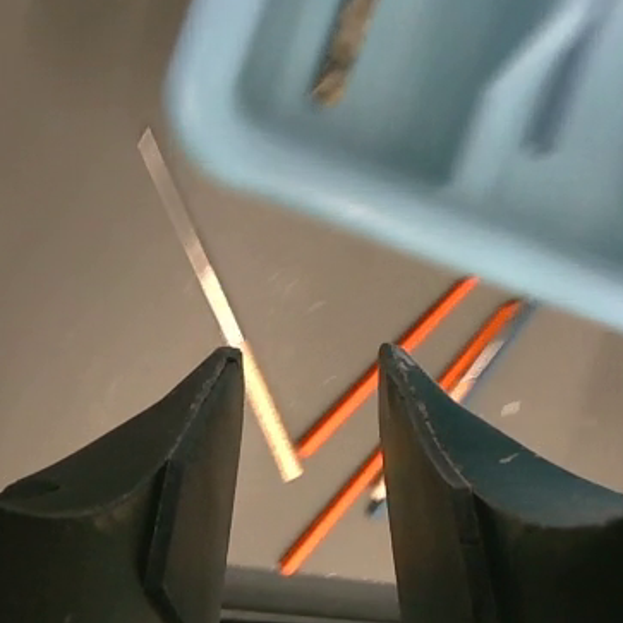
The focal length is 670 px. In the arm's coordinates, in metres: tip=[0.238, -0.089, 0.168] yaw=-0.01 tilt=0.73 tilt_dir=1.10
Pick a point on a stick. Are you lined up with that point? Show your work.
Stick: pixel (210, 282)
Going straight down, the gripper lands at: (176, 242)
Gap right in the image ≈ 0.014 m
Gap up in the image ≈ -0.019 m
Image right, in the arm's axes = (cos(yaw), sin(yaw)) = (cos(-0.01), sin(-0.01)) = (1.000, -0.010)
Image up, in the arm's axes = (-sin(yaw), cos(yaw)) = (0.010, 1.000)
Move = gap right × image right + gap up × image up = 0.014 × (1.000, -0.010) + (-0.019) × (0.010, 1.000) = (0.014, -0.019) m
Target = tip + move = (0.238, -0.089) + (0.014, -0.019) = (0.252, -0.108) m
Length of the move = √(0.014² + (-0.019)²) = 0.024 m
Lined up (within 0.02 m)? 0.024 ≥ 0.02, so no
